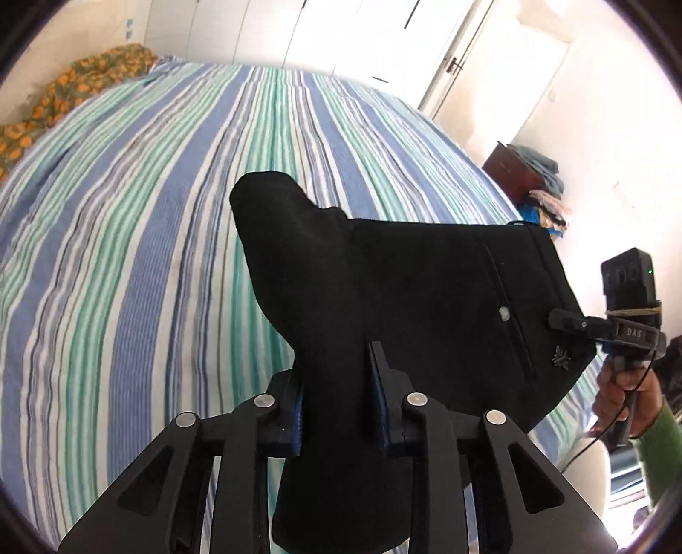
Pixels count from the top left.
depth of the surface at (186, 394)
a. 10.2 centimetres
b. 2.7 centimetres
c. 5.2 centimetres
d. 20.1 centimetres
d
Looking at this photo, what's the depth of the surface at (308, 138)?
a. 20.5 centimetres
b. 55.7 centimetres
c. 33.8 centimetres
b
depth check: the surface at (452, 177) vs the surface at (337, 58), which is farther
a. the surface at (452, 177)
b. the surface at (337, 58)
b
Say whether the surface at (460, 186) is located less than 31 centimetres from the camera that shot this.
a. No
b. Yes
a
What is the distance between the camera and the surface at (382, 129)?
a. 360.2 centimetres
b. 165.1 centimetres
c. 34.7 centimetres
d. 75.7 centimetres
d
